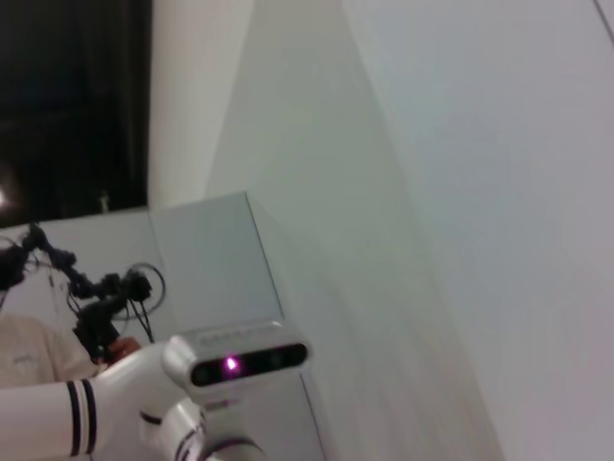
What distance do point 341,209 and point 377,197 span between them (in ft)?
0.689

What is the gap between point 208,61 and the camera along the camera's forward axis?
240.3 centimetres

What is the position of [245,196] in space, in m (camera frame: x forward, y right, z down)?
(2.237, -0.263, -0.138)

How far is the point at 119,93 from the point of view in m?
4.778

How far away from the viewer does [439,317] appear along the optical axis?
114.7 cm

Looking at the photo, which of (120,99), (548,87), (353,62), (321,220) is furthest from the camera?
(120,99)

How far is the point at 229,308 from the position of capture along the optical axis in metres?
2.068

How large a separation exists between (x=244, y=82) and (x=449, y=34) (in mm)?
1334

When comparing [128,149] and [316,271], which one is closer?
[316,271]

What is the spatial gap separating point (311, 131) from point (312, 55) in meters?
0.202

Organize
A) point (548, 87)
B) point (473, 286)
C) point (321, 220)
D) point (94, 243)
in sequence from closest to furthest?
point (548, 87) → point (473, 286) → point (321, 220) → point (94, 243)

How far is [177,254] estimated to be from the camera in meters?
2.075

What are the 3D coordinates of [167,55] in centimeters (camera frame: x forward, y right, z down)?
(324.4, -80.9, -98.1)

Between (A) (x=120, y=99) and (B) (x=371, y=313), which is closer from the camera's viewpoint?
(B) (x=371, y=313)

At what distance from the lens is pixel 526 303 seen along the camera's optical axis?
0.719 meters

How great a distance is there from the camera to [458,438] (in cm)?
118.8

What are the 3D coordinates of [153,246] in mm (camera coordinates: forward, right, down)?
(2059, -567, 50)

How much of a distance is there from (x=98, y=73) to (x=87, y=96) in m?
0.328

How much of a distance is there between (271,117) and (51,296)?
0.880 meters

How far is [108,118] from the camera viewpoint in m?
5.054

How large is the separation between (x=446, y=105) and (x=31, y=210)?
563.1 centimetres

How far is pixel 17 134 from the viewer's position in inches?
202.14

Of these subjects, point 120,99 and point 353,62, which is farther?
point 120,99
